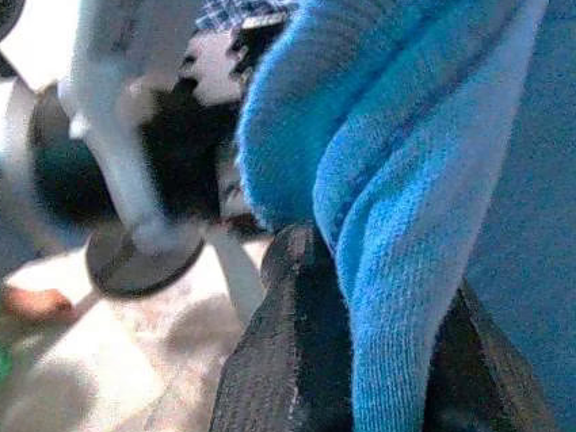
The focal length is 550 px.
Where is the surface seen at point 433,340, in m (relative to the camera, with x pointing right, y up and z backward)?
(0.016, -0.014, -0.059)

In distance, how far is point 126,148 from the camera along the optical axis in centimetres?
15.3

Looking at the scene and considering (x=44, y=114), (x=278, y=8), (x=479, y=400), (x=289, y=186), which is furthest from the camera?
(x=278, y=8)

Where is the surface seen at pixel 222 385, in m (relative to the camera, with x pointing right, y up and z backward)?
(-0.008, -0.021, -0.068)

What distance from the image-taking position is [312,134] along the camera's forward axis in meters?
0.07

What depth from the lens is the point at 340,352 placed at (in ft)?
0.20

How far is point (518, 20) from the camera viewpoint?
61 millimetres

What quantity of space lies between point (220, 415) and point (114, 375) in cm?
100.3

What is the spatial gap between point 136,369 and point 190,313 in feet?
0.43

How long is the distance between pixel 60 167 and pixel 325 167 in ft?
0.38

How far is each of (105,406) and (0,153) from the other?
909mm

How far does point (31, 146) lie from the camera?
6.28 inches

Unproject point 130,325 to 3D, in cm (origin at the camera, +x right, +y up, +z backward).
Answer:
(-29.0, -20.3, -102.9)

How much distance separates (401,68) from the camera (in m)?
0.06

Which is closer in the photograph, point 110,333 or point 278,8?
point 278,8

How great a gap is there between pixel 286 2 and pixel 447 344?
19.67 inches

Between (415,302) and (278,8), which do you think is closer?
(415,302)

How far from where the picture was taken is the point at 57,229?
6.85 inches

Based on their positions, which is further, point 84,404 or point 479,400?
point 84,404

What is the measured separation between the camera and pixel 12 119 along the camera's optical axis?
15.9cm

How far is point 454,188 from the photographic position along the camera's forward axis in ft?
0.20

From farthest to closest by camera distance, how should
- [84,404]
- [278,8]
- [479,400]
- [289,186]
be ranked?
[84,404] > [278,8] > [289,186] > [479,400]
